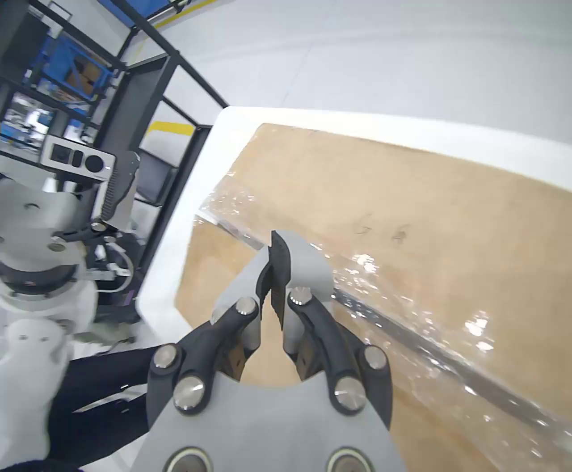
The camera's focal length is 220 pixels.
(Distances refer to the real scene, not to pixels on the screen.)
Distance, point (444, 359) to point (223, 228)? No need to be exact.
20 cm

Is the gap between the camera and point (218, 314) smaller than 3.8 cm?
no

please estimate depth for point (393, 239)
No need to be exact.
14 cm

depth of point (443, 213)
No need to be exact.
13 cm

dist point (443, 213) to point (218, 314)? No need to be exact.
15 cm

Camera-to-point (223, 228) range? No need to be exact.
22 cm

